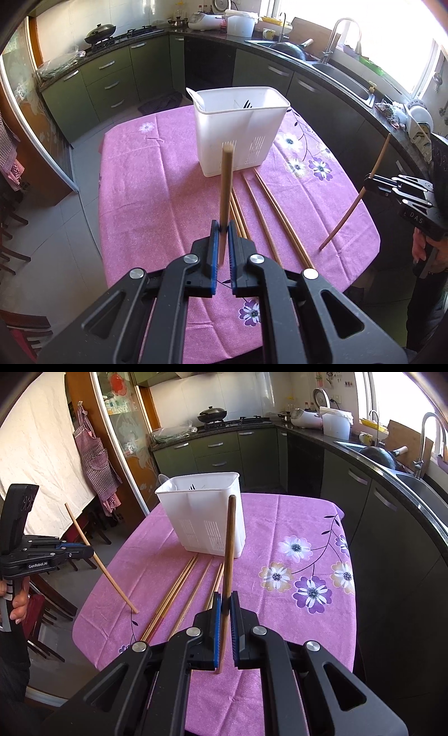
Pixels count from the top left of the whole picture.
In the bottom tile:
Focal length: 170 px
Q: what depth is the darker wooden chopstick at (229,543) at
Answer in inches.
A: about 5.4 in
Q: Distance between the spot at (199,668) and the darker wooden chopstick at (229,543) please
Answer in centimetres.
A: about 9.4 cm
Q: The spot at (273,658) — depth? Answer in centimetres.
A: about 6.1 cm
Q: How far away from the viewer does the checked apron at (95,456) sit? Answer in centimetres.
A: about 86.9 cm
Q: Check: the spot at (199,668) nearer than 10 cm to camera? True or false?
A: true
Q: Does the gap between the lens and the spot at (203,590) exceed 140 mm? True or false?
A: true
